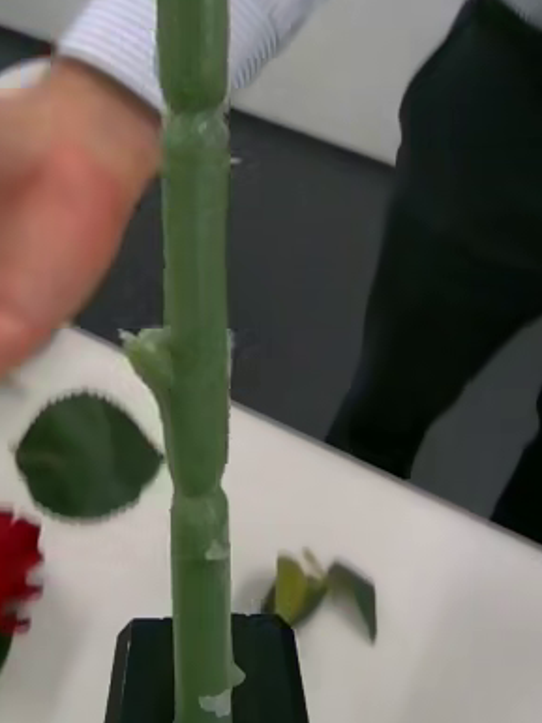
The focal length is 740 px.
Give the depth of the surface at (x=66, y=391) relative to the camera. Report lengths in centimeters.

About 56.6 cm

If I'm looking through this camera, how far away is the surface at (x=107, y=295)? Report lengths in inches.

About 65.0 in

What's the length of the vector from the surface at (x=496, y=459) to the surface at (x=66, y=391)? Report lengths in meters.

About 1.160 m

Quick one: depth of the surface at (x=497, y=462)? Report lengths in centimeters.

About 153.9 cm

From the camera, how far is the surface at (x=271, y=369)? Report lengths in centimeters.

About 159.3 cm

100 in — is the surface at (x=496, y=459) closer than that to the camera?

Yep

